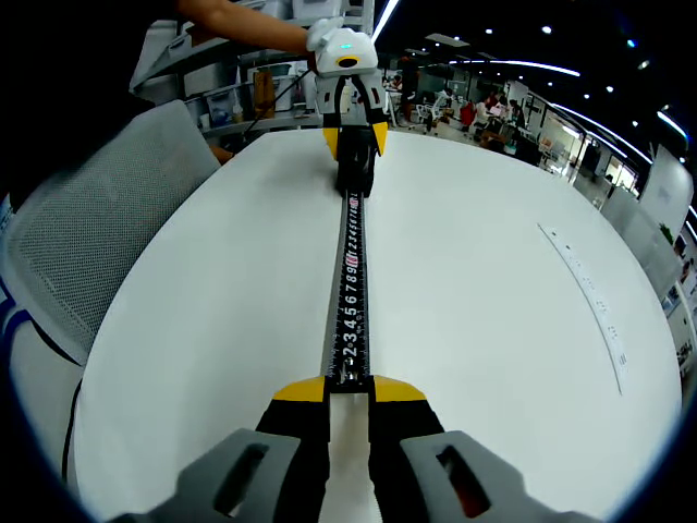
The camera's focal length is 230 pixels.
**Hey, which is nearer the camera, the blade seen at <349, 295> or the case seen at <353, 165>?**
Closer: the blade

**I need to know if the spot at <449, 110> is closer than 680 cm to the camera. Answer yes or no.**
Yes

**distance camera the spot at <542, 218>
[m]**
It's 0.312 m away.

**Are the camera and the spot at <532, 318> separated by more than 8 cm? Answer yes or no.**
Yes

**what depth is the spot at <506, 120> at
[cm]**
About 328.5 cm.

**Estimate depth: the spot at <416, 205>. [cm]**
Depth: 28.3 cm.

